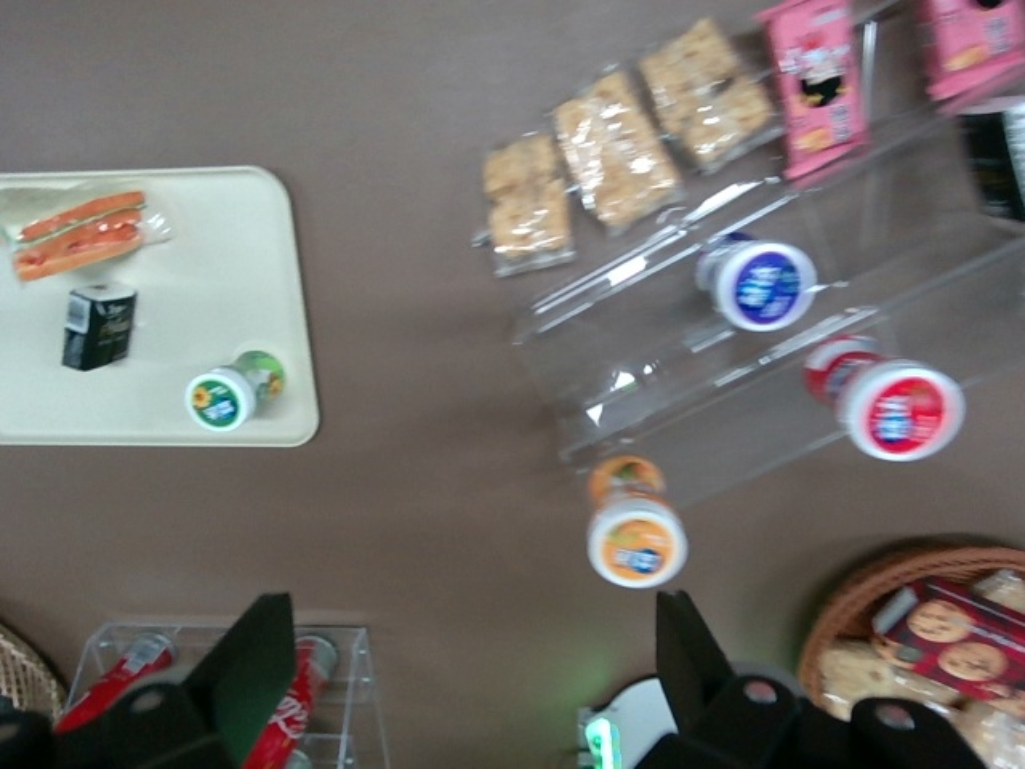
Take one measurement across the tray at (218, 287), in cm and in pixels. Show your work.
True span ~ 27.3 cm
Edge pixels: (159, 170), (159, 444)
Span in pixels = 444 - 170 = 274 px
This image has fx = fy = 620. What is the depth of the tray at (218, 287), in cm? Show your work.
Distance = focal length * true span / span in pixels = 620 * 27.3 / 274 = 61.8 cm
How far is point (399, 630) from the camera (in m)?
0.69
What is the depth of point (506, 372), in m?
0.59
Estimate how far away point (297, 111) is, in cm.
52.5
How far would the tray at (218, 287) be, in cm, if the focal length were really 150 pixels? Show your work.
Distance = focal length * true span / span in pixels = 150 * 27.3 / 274 = 14.9 cm
